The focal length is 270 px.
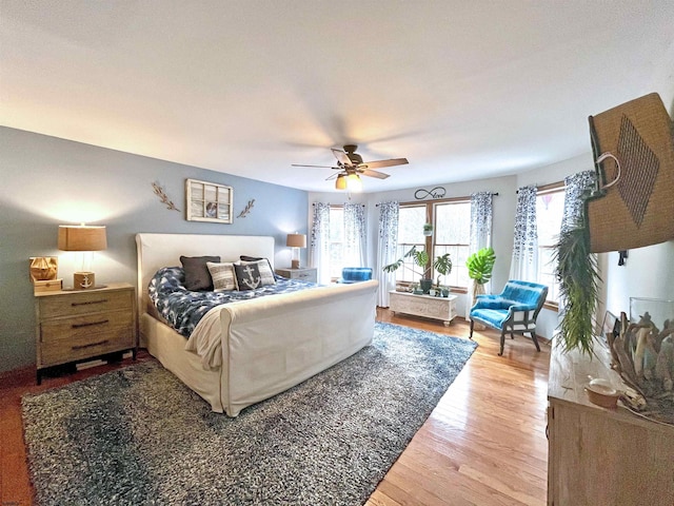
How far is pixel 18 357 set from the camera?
2.79 meters

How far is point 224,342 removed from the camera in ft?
6.72

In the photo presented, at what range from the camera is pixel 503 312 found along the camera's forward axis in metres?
3.74

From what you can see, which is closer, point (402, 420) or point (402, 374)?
point (402, 420)

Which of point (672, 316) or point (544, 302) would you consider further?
point (544, 302)

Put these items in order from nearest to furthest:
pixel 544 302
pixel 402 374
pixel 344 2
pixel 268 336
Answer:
pixel 344 2 < pixel 268 336 < pixel 402 374 < pixel 544 302

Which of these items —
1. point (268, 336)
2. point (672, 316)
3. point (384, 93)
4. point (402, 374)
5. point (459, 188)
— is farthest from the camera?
point (459, 188)

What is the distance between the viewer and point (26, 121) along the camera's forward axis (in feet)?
8.27

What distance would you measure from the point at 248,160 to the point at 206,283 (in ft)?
5.59

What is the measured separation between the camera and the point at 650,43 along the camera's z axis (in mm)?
1424

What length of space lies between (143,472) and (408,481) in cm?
153

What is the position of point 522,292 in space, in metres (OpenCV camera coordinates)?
(2.57, 0.55, 3.77)

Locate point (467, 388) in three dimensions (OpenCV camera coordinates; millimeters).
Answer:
(1240, 1291, 2602)

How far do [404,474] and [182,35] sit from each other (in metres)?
2.74

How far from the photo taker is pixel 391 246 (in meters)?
5.63

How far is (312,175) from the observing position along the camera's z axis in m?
4.44

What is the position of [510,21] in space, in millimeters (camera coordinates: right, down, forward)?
(825, -1101, 1299)

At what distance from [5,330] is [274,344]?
279 cm

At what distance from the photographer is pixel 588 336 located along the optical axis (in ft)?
4.54

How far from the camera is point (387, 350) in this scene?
3439 mm

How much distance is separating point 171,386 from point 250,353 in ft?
3.29

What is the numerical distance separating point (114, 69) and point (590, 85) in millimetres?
3091

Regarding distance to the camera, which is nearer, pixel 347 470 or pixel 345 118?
pixel 347 470
